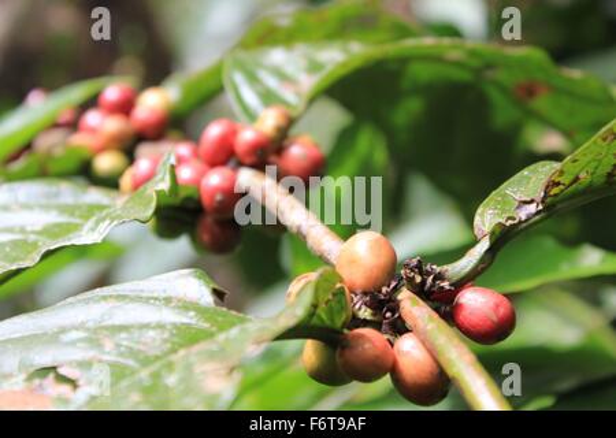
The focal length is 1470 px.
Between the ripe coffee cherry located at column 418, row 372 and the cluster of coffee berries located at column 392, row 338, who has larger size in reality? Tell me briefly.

The cluster of coffee berries, in real size.

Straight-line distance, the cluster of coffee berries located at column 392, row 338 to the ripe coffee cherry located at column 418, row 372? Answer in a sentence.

I get 15 millimetres.

